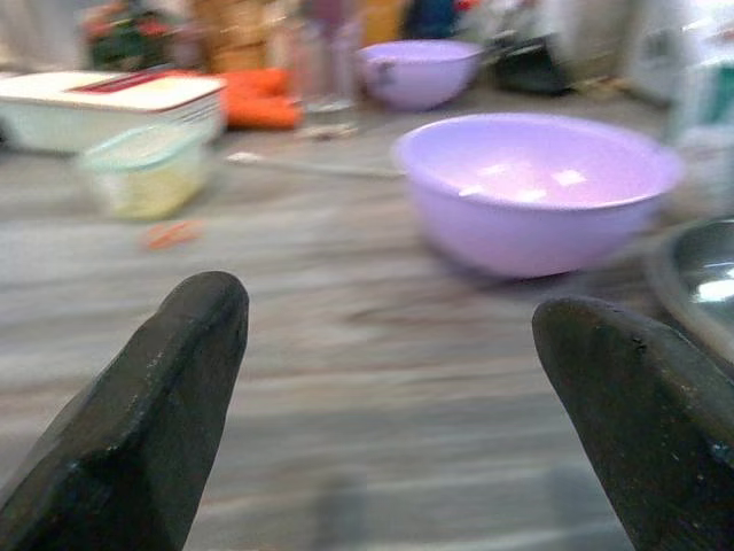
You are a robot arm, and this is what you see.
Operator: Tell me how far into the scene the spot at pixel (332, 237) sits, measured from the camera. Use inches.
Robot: 12.3 inches
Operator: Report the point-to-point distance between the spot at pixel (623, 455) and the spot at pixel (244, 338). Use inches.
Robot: 2.9 inches
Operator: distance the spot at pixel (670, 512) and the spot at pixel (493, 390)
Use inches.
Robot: 5.4 inches
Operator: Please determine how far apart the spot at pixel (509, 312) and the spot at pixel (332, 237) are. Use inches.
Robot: 5.1 inches
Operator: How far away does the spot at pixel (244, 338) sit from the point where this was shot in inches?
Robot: 4.0 inches
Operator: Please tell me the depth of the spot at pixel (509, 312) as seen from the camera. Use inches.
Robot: 9.5 inches
